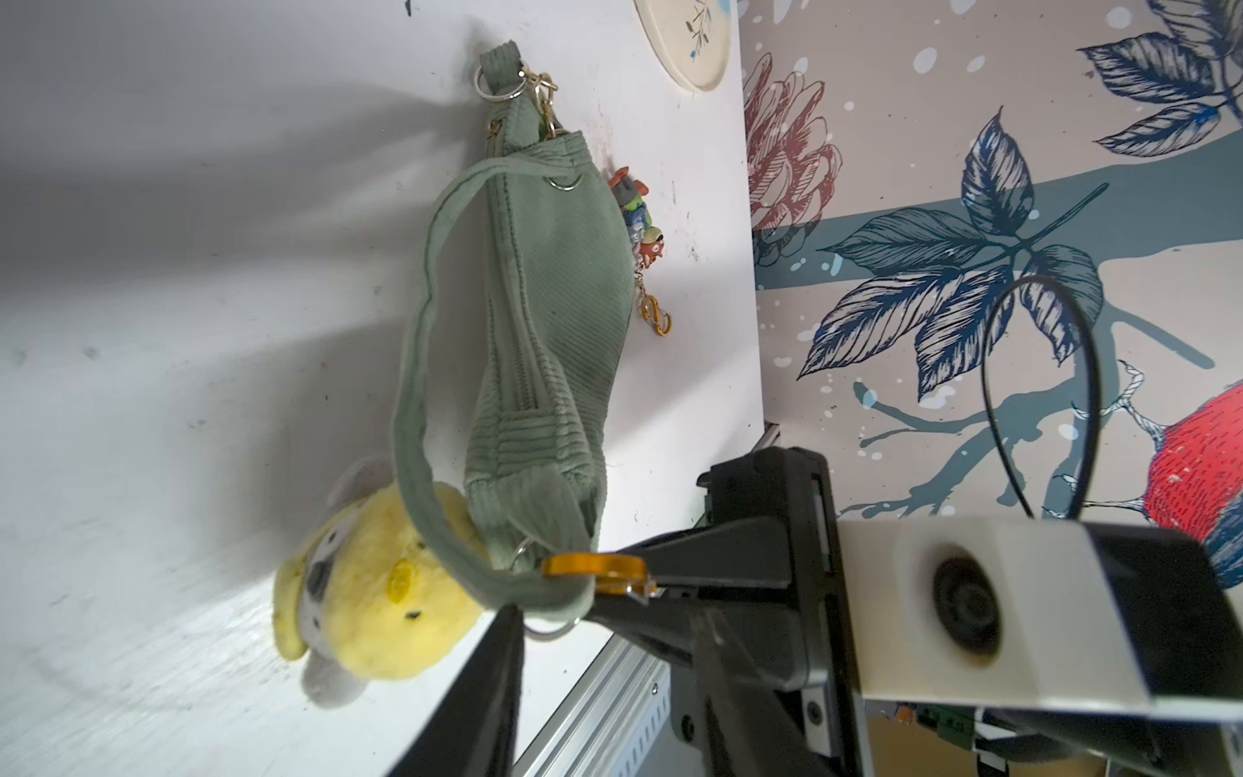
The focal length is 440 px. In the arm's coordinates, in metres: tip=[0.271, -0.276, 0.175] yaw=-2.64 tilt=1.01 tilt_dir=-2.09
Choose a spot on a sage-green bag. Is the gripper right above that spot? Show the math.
Sage-green bag: at (558, 283)
Going straight down, the gripper lands at: (432, 550)
Offset right in the image ≈ 0.084 m
Offset up in the image ≈ 0.094 m
Image right, in the arm's axes = (cos(yaw), sin(yaw)) = (cos(-2.64), sin(-2.64)) = (-0.877, -0.481)
Image up, in the arm's axes = (-sin(yaw), cos(yaw)) = (0.481, -0.877)
Move = offset right × image right + offset up × image up = 0.084 × (-0.877, -0.481) + 0.094 × (0.481, -0.877) = (-0.028, -0.123) m
Target = tip + move = (0.271, -0.276) + (-0.028, -0.123) = (0.243, -0.399) m
Length of the move = √((-0.028)² + (-0.123)²) = 0.126 m
Lined up (within 0.02 m)? 0.126 ≥ 0.02, so no
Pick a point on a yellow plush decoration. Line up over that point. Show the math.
Yellow plush decoration: at (376, 606)
Going straight down, the gripper lands at: (432, 550)
Offset right in the image ≈ -0.014 m
Offset up in the image ≈ -0.012 m
Image right, in the arm's axes = (cos(yaw), sin(yaw)) = (cos(-2.64), sin(-2.64)) = (-0.877, -0.481)
Image up, in the arm's axes = (-sin(yaw), cos(yaw)) = (0.481, -0.877)
Move = offset right × image right + offset up × image up = -0.014 × (-0.877, -0.481) + (-0.012) × (0.481, -0.877) = (0.007, 0.017) m
Target = tip + move = (0.271, -0.276) + (0.007, 0.017) = (0.278, -0.259) m
Length of the move = √(0.007² + 0.017²) = 0.018 m
Already lined up (within 0.02 m)? 0.018 < 0.02, so yes
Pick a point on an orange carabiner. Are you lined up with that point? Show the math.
Orange carabiner: at (595, 567)
Going straight down, the gripper lands at: (432, 550)
Offset right in the image ≈ 0.014 m
Offset up in the image ≈ 0.003 m
Image right, in the arm's axes = (cos(yaw), sin(yaw)) = (cos(-2.64), sin(-2.64)) = (-0.877, -0.481)
Image up, in the arm's axes = (-sin(yaw), cos(yaw)) = (0.481, -0.877)
Move = offset right × image right + offset up × image up = 0.014 × (-0.877, -0.481) + 0.003 × (0.481, -0.877) = (-0.011, -0.009) m
Target = tip + move = (0.271, -0.276) + (-0.011, -0.009) = (0.260, -0.285) m
Length of the move = √((-0.011)² + (-0.009)²) = 0.014 m
Lined up (within 0.02 m)? 0.014 < 0.02, so yes
